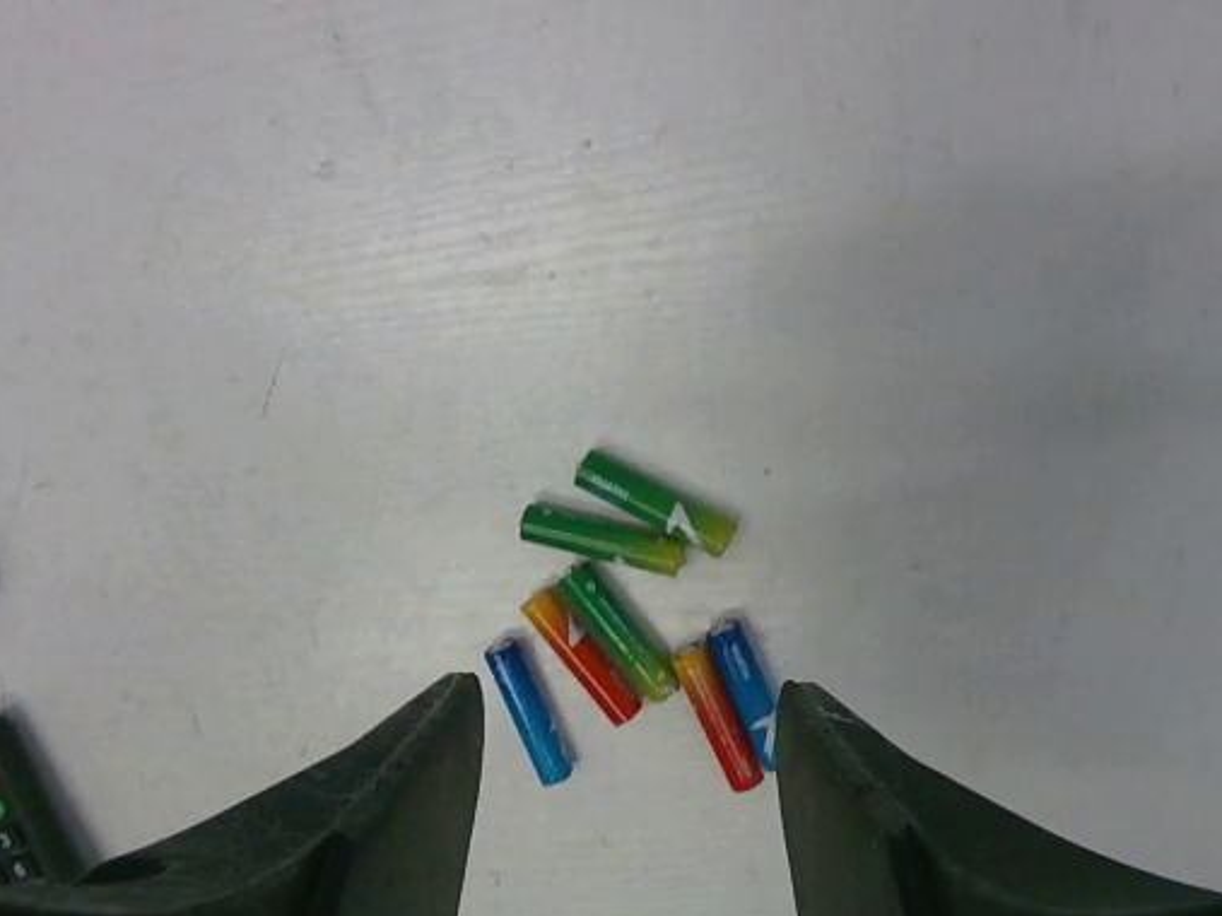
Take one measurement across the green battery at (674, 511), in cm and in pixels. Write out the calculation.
Real span ≈ 4.3 cm
Edge pixels: (579, 464), (730, 540)
Apparent span = √((730 − 579)² + (540 − 464)²) = 169 px
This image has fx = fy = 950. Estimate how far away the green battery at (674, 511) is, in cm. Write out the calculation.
Distance = focal length × real span ÷ apparent span = 950 × 4.3 ÷ 169 = 24.2 cm
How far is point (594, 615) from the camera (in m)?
0.252
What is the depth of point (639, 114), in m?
0.222
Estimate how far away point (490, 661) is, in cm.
26.4
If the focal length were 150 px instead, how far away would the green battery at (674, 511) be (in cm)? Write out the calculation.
Distance = focal length × real span ÷ apparent span = 150 × 4.3 ÷ 169 = 3.8 cm
